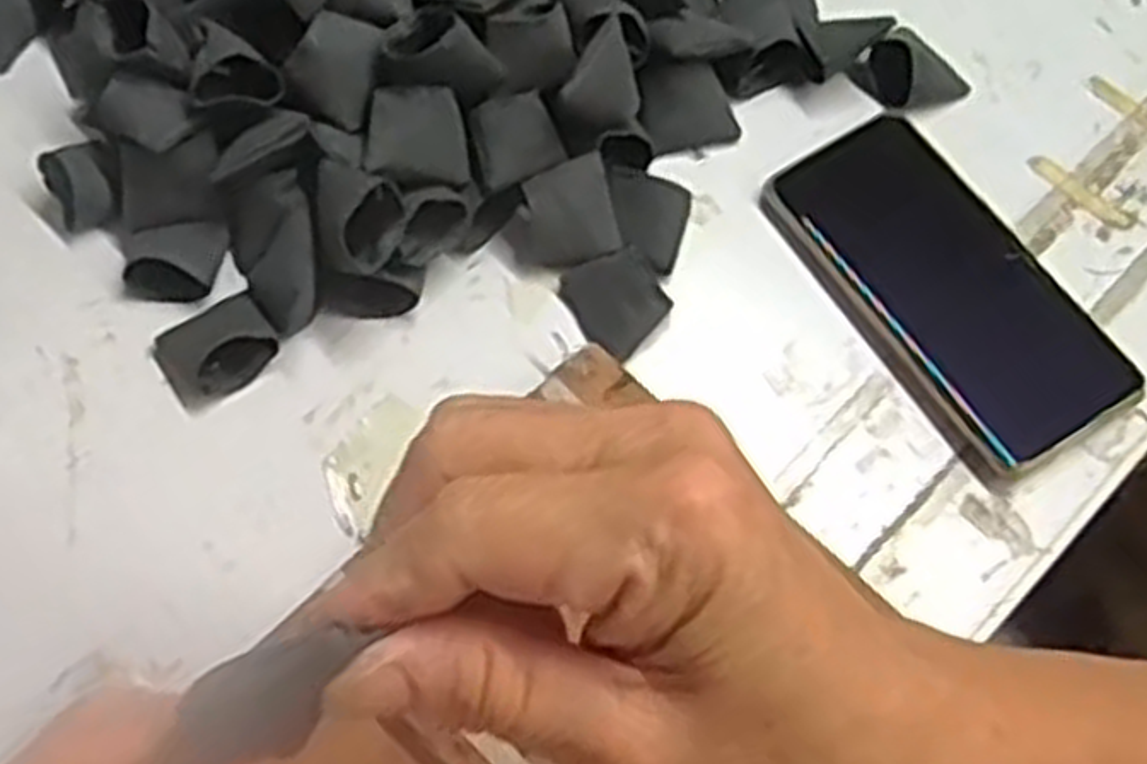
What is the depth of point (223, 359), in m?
0.491
